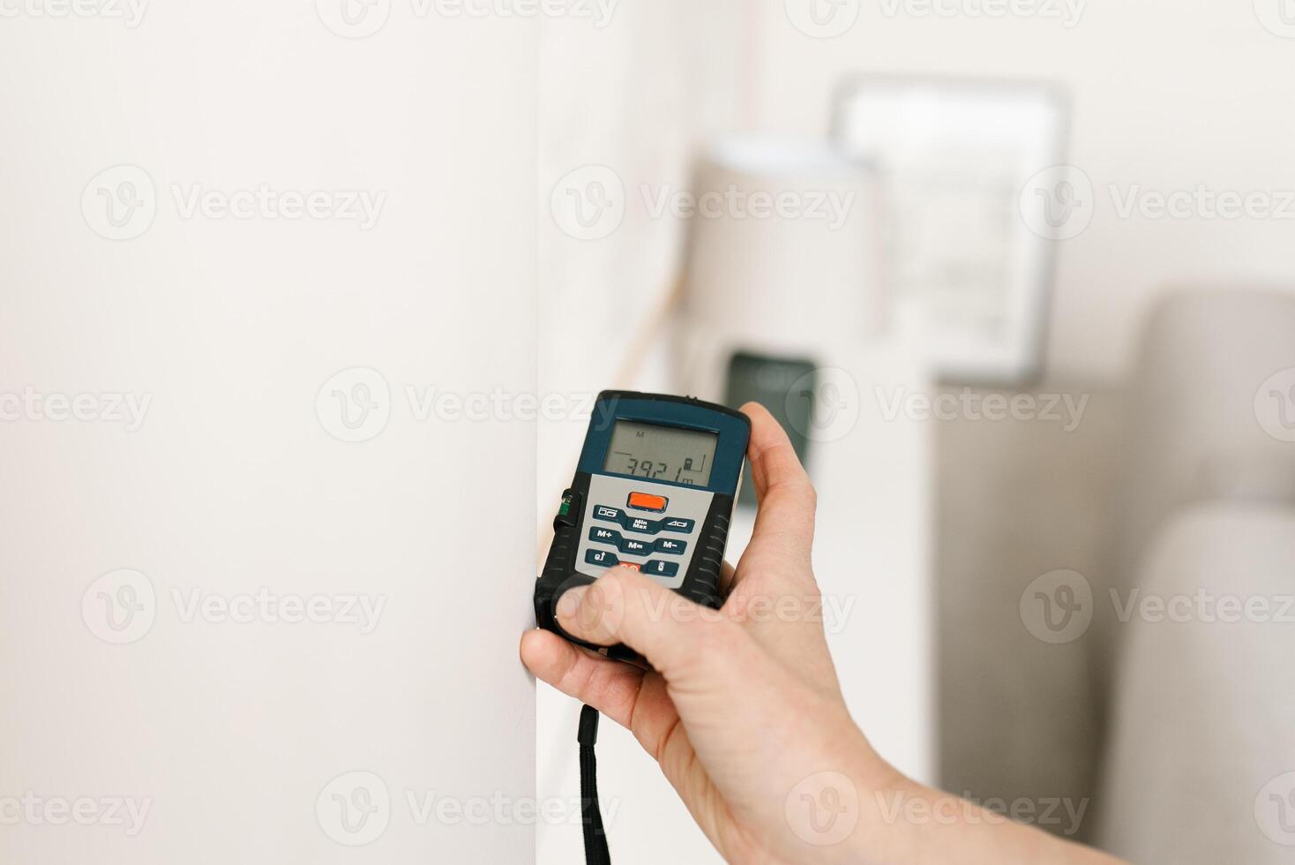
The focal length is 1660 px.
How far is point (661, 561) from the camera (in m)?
0.613
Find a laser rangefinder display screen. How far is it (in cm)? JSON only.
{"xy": [662, 452], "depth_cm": 64.1}
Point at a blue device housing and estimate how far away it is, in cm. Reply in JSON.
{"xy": [595, 463], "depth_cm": 63.9}
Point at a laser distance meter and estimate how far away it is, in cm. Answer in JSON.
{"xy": [647, 500], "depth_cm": 62.9}
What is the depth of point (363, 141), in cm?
45.8
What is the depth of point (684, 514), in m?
0.627
